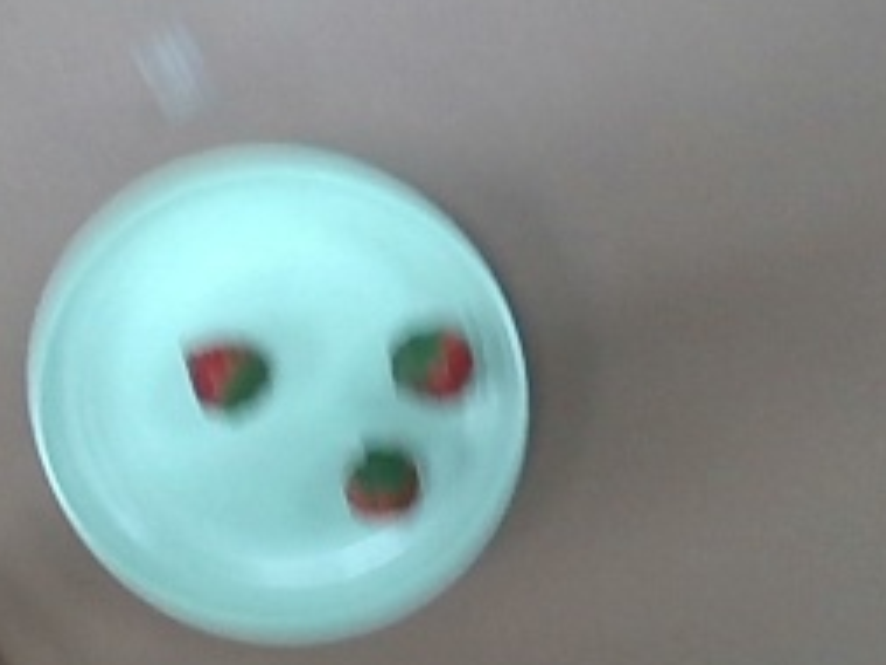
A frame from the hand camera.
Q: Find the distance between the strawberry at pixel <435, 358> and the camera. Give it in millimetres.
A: 535
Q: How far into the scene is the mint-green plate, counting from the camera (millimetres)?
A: 552
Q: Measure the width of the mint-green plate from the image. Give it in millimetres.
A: 200
